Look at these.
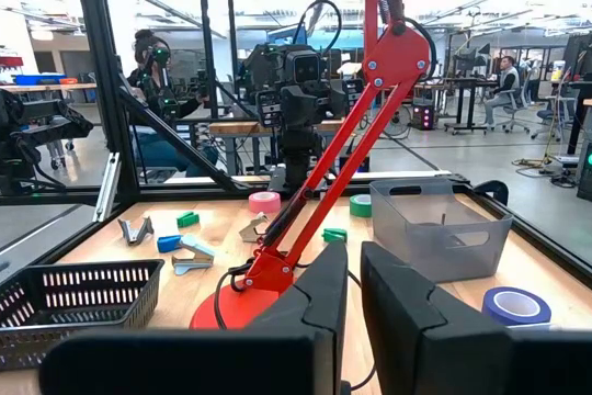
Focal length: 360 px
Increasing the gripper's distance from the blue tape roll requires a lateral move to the left.
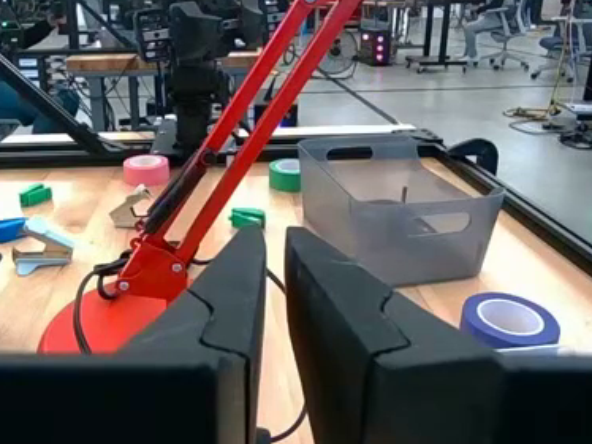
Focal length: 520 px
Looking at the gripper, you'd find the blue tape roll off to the right in this shot.
